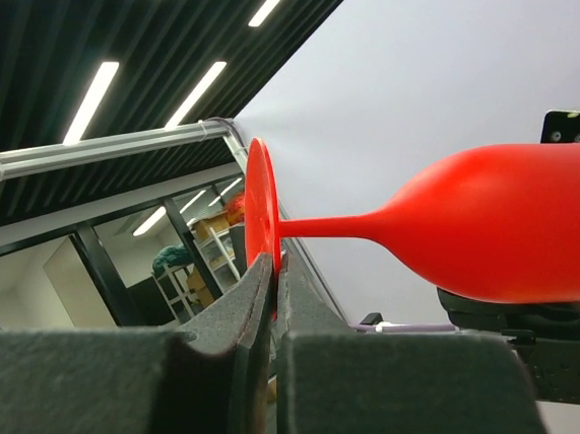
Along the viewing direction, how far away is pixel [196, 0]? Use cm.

222.4 cm

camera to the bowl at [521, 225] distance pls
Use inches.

5.5 in

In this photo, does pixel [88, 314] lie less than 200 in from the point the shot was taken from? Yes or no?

yes

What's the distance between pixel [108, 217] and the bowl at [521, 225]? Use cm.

448.5 cm

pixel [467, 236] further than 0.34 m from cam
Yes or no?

no

